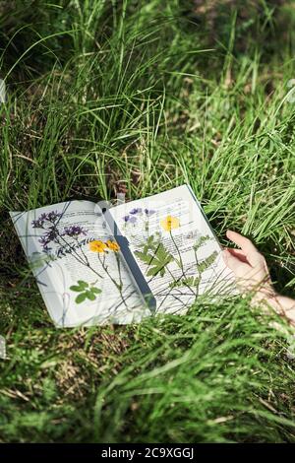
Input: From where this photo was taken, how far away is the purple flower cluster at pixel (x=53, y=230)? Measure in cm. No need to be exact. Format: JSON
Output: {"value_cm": 116}
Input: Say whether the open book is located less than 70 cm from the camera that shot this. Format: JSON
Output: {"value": false}
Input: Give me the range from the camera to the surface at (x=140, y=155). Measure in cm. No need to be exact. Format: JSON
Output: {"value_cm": 127}
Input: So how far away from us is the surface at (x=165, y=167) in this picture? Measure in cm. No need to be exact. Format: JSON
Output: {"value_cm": 127}
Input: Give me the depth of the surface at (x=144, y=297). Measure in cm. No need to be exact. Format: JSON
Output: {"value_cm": 113}
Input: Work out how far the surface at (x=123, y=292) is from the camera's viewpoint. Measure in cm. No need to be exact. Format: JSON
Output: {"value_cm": 111}
